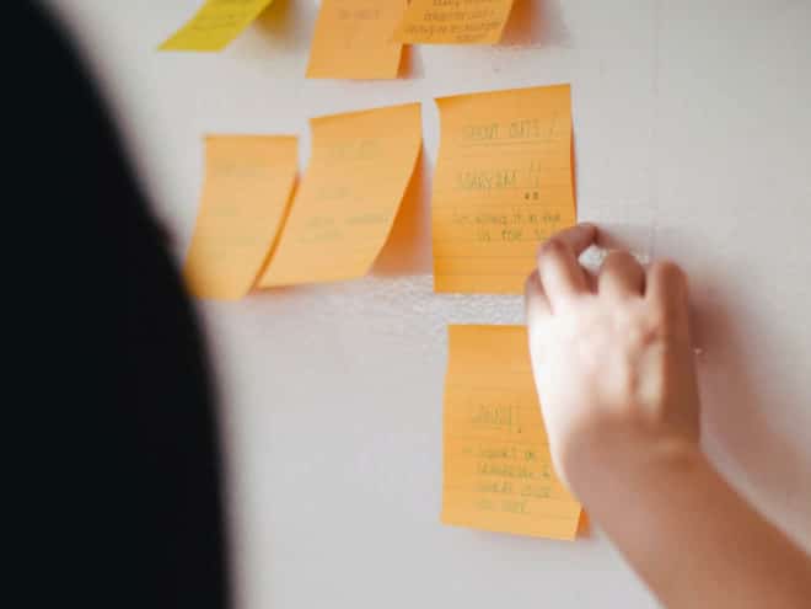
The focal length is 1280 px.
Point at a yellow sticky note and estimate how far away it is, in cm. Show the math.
Location: (499, 439)
Edges: (474, 326), (519, 533)
Size in the image = √((519 - 474)² + (533 - 326)²) = 212 px
Real size ≈ 12.9 cm
Depth = focal length · real size / size in the image = 1280 · 12.9 / 212 = 77.9 cm
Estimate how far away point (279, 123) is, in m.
0.873
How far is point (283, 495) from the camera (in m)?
0.883
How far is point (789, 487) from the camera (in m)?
0.699
